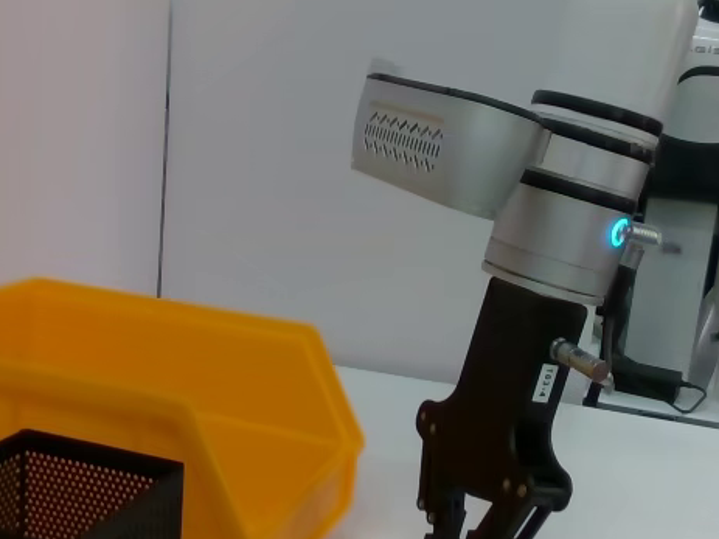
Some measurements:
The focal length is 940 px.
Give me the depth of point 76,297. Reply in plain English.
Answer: The camera sees point 76,297 at a depth of 55.5 centimetres.
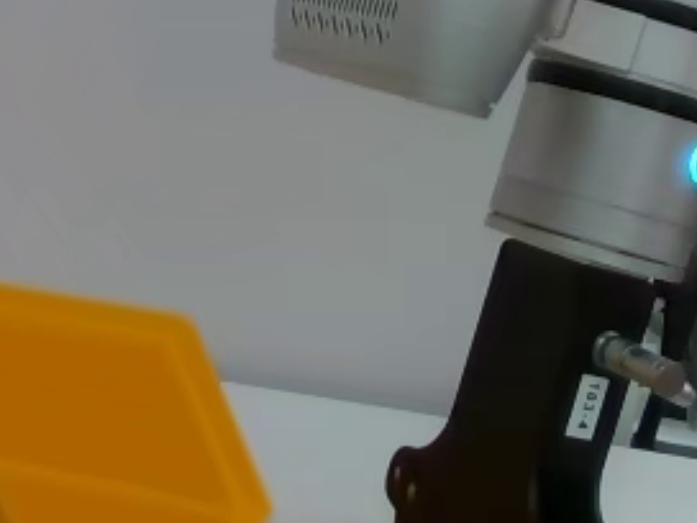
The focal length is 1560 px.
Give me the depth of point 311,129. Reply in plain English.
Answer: The camera sees point 311,129 at a depth of 82.9 centimetres.
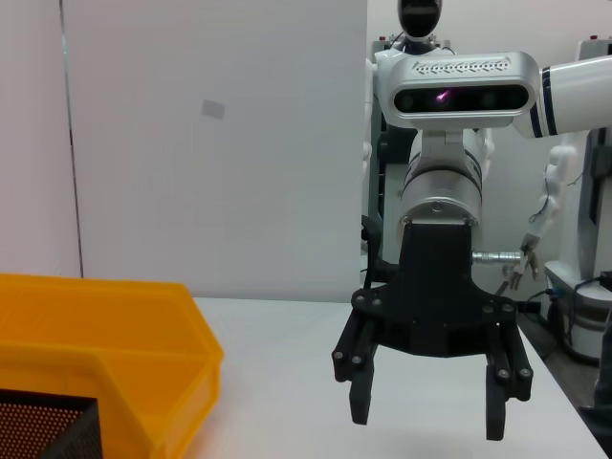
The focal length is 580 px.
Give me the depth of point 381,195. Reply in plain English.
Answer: The camera sees point 381,195 at a depth of 255.4 centimetres.
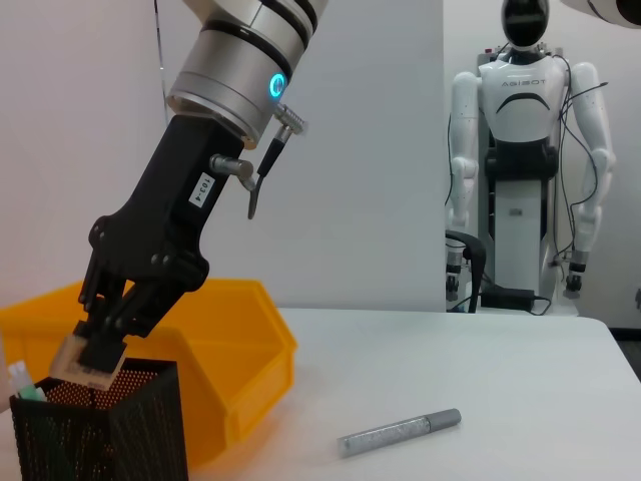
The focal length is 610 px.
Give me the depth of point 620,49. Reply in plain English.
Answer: The camera sees point 620,49 at a depth of 246.1 centimetres.
